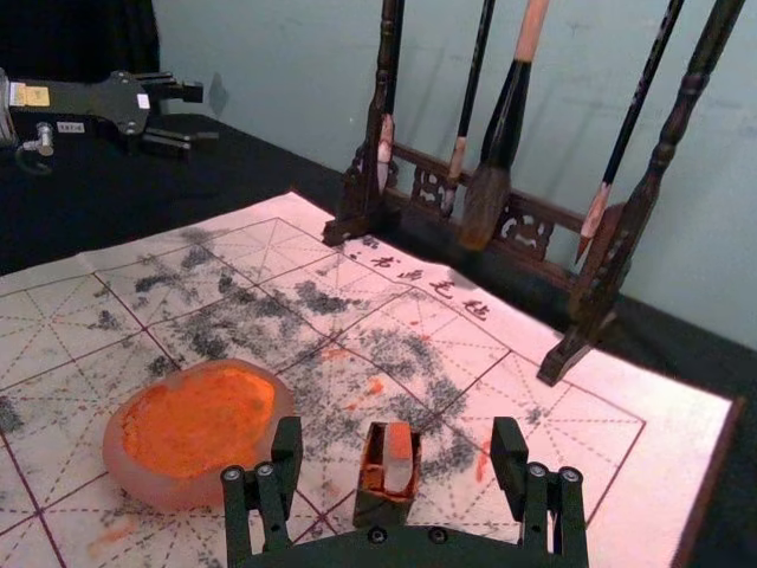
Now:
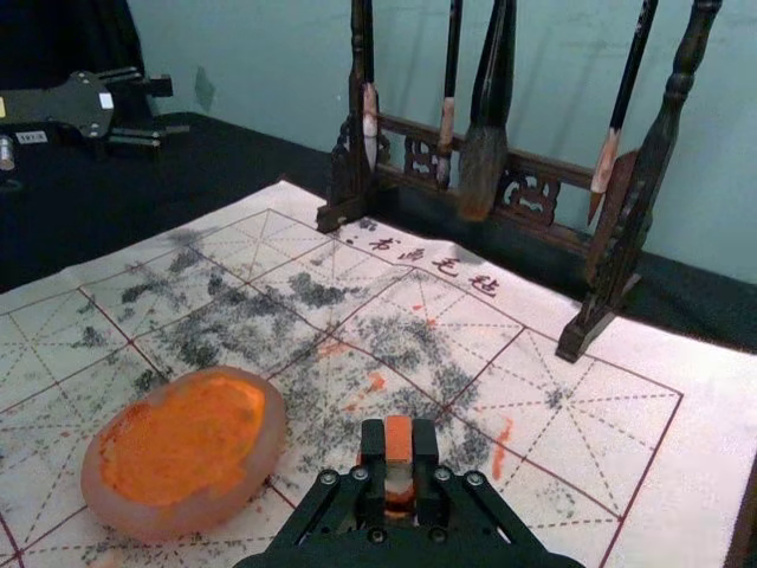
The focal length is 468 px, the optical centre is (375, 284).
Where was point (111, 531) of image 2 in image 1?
[127, 499]
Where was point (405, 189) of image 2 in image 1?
[408, 214]
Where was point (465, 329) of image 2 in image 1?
[457, 347]
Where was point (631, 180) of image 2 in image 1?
[616, 229]
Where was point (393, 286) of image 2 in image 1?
[392, 302]
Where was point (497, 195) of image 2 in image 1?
[496, 229]
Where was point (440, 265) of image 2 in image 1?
[437, 287]
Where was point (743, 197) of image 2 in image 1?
[710, 253]
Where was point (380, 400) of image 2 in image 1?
[378, 403]
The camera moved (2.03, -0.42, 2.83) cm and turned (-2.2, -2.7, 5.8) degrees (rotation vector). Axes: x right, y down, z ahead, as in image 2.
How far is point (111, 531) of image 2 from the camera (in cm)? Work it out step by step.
Same point in image 1: (127, 499)
Lens distortion: small
Corrected for the turn = (127, 499) rotated by (2.2, 2.7, -5.8) degrees = (179, 495)
Disparity in x = 179 - 111 = 68 px
Pixels from centre = 179 - 375 = -196 px
Depth = (focal length * move right - pixels from centre * move ahead) / disparity = (468 * 2.03 - (-196) * 2.83) / 68 = (950.04 - (-554.68)) / 68 = 1504.72 / 68 = 22.1 cm
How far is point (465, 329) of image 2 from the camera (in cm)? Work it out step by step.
Same point in image 1: (457, 347)
Lens distortion: small
Corrected for the turn = (457, 347) rotated by (2.2, 2.7, -5.8) degrees = (485, 320)
Disparity in x = 485 - 465 = 20 px
Pixels from centre = 485 - 375 = 110 px
Depth = (focal length * move right - pixels from centre * move ahead) / disparity = (468 * 2.03 - 110 * 2.83) / 20 = (950.04 - 311.3) / 20 = 638.74 / 20 = 31.9 cm
